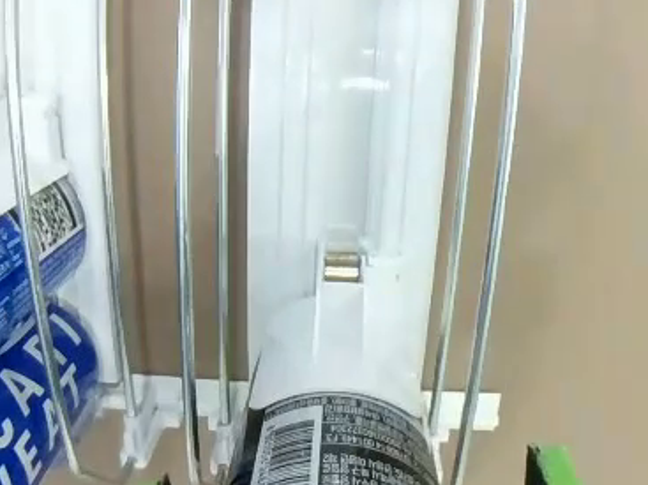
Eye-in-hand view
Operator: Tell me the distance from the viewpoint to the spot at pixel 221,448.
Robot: about 24.7cm
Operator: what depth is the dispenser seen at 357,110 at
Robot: about 20.3cm
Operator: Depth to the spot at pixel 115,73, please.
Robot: about 20.5cm
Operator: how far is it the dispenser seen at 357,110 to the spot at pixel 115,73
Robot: about 8.3cm
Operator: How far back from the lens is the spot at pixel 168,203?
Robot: about 21.9cm
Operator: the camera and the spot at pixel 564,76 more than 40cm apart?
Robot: no
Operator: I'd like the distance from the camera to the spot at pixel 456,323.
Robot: about 23.2cm
